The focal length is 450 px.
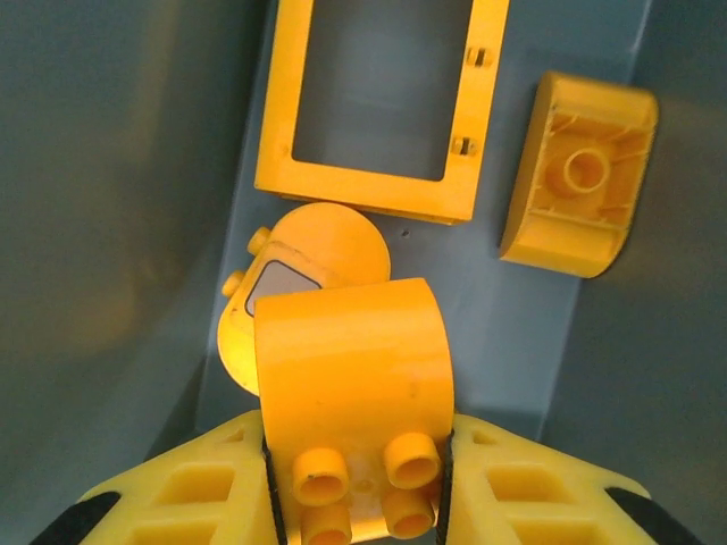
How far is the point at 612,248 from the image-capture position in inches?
5.37

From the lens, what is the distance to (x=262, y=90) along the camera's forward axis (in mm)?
159

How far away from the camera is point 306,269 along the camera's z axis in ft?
0.427

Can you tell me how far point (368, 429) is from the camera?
0.238ft

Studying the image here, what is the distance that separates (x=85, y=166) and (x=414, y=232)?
10.5 cm

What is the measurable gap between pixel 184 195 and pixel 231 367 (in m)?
0.052

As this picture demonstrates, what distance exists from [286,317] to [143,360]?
0.228ft

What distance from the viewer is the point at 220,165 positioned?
147 mm

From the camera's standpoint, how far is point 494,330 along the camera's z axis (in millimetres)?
161

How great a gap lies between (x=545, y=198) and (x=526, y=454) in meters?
0.092

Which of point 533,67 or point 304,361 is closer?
point 304,361

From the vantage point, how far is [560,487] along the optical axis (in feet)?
0.204

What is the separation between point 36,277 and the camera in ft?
0.259

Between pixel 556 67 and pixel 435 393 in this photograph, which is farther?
pixel 556 67

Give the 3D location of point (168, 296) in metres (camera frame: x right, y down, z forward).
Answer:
(-0.055, 0.007, 0.131)

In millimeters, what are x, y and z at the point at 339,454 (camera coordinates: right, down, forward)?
(-3, 30, 73)

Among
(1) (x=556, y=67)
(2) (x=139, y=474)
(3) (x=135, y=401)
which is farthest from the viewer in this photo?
(1) (x=556, y=67)

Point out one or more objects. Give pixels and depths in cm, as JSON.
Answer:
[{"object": "grey bin", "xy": [103, 228], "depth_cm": 9.4}, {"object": "yellow brick", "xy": [351, 363], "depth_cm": 7.2}]
